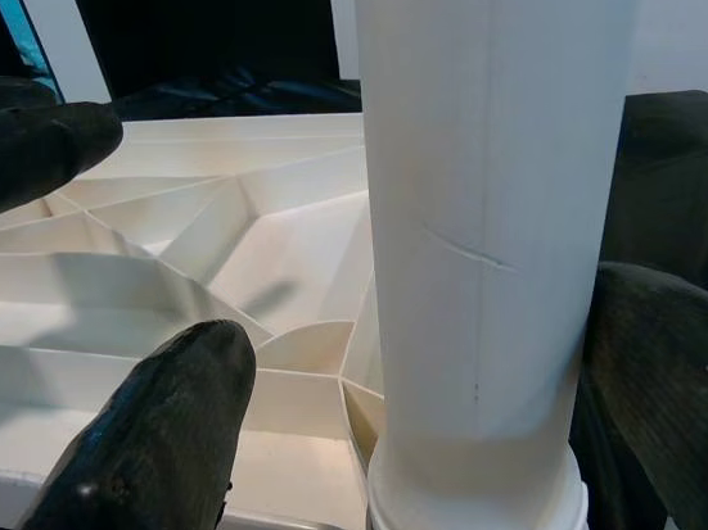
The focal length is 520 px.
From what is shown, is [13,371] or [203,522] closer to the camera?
[203,522]

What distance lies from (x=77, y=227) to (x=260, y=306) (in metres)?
0.126

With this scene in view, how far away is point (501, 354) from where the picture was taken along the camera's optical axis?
8.1 cm

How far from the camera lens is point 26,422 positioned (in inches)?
7.85

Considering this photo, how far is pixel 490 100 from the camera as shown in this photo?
0.207 ft

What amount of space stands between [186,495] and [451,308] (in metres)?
0.045

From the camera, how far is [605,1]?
2.40 inches

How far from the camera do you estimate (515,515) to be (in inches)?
3.79

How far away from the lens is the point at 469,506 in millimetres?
97

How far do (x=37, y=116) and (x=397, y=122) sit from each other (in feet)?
0.447

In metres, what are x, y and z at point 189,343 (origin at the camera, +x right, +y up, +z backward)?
(-0.026, -0.013, -0.084)

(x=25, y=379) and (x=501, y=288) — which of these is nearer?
(x=501, y=288)

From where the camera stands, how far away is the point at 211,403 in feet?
0.261

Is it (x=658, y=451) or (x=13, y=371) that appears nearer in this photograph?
(x=658, y=451)

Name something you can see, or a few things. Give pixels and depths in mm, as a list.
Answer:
- leg (495, 209): 69 mm

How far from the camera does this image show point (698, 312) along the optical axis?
0.235 ft

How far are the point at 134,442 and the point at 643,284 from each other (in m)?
0.075

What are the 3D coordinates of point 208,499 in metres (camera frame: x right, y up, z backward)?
(-0.021, -0.035, -0.078)
